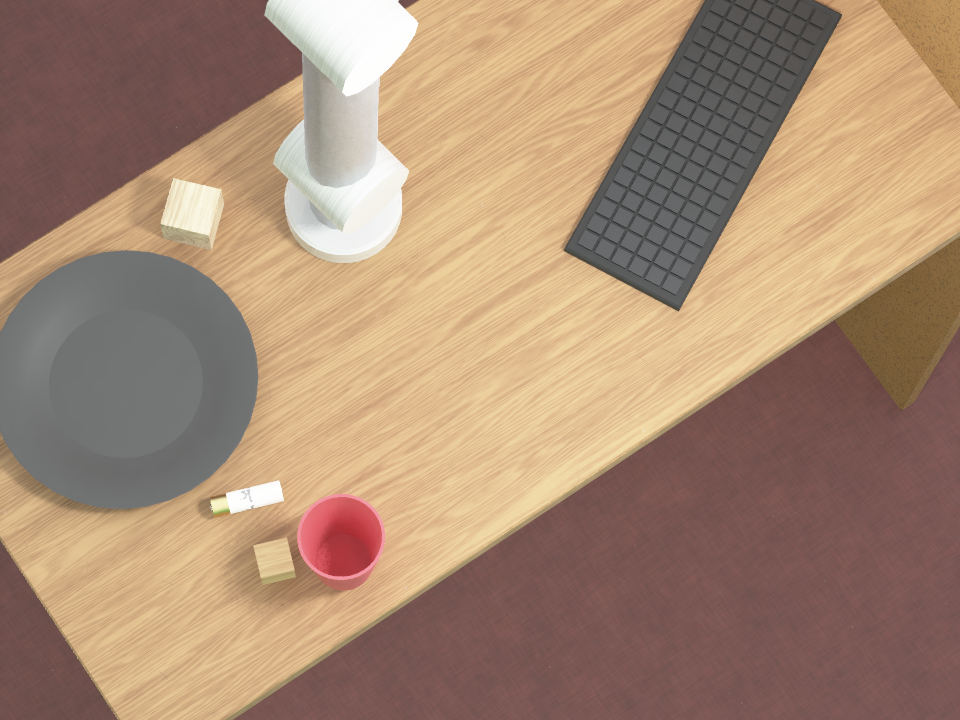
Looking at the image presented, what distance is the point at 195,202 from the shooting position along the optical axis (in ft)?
10.291

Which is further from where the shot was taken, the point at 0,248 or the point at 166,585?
the point at 0,248

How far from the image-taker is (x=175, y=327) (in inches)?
123.99

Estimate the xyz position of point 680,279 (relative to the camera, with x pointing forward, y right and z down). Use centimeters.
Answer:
(316.2, 20.0, -8.0)

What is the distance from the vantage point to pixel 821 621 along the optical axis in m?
3.962

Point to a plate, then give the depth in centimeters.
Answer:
[125,379], 313.4 centimeters

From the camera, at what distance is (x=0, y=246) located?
4.070 meters

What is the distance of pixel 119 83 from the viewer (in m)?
4.132

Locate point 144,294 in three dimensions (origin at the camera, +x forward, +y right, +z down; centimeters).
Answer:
(315.3, -33.3, -6.5)

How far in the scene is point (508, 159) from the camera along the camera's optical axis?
10.522 ft

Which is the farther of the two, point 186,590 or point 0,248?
point 0,248

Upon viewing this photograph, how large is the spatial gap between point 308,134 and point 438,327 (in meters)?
0.308

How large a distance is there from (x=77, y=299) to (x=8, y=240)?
3.122ft

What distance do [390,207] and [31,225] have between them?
3.427 ft

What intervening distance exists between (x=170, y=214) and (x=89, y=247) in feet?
0.326

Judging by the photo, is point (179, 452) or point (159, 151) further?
point (159, 151)

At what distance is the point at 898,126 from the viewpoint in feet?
10.580

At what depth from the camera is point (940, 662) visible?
3.951m

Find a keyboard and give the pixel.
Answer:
(700, 142)
